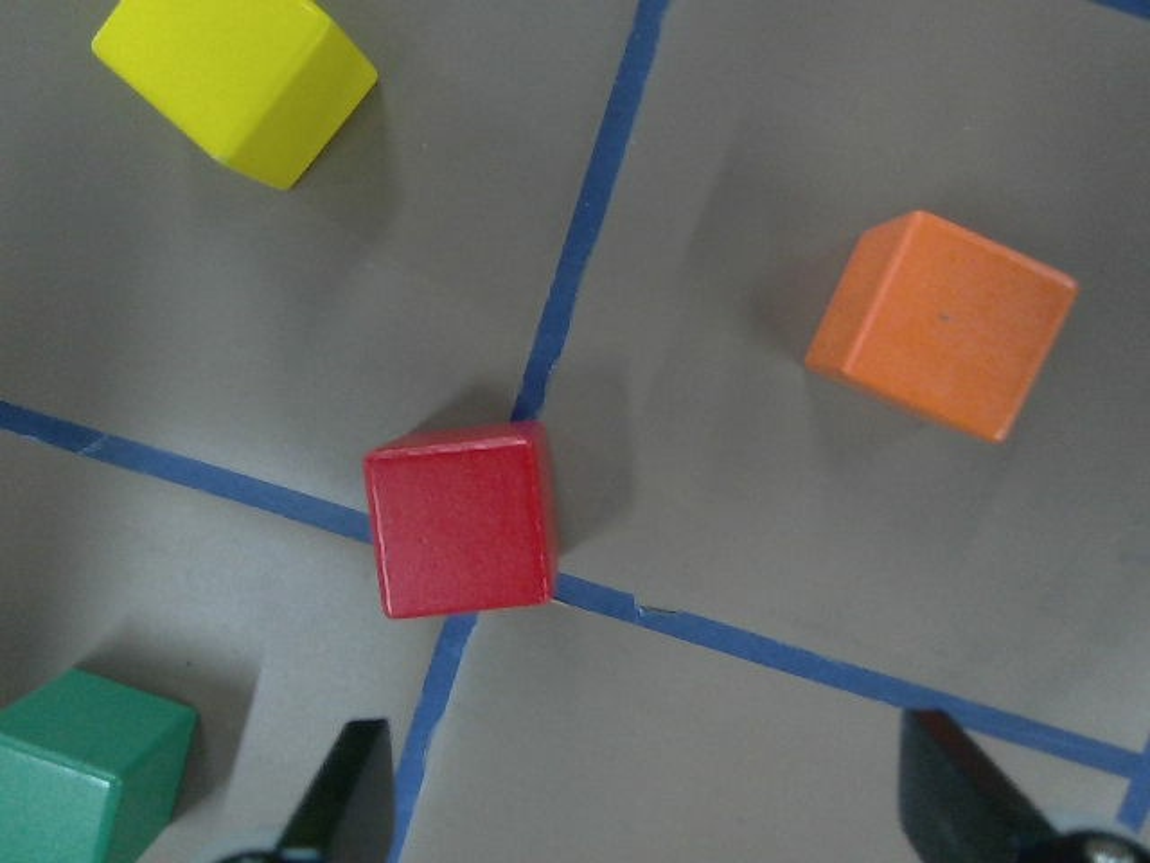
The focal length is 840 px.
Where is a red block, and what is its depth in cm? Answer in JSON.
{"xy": [457, 498], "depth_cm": 23.4}
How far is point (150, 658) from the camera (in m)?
0.294
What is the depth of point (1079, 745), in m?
0.289
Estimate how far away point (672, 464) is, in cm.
28.2
